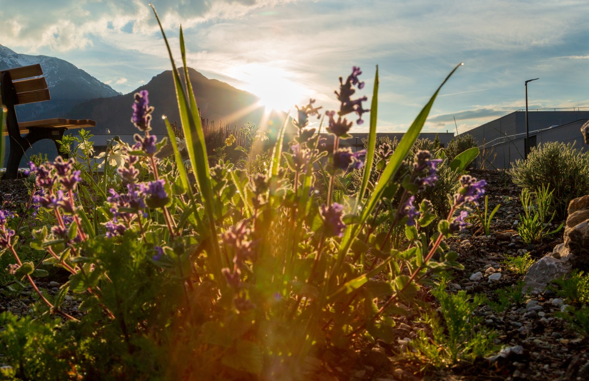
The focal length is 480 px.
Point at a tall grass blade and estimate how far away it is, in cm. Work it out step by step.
Location: (195, 150)
Endpoints: (150, 4), (223, 287)
Apparent size = sqrt((223 - 150)^2 + (287 - 4)^2) = 292 px
Real size: about 30.3 cm
Distance = focal length * real size / apparent size = 480 * 30.3 / 292 = 49.8 cm
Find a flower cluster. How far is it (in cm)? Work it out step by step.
Location: (347, 105)
Endpoints: (338, 136), (358, 67)
Apparent size = sqrt((358 - 338)^2 + (136 - 67)^2) = 72 px
Real size: about 7.9 cm
Distance = focal length * real size / apparent size = 480 * 7.9 / 72 = 52.7 cm
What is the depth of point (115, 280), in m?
0.51
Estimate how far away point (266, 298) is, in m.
0.50
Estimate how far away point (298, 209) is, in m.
0.55
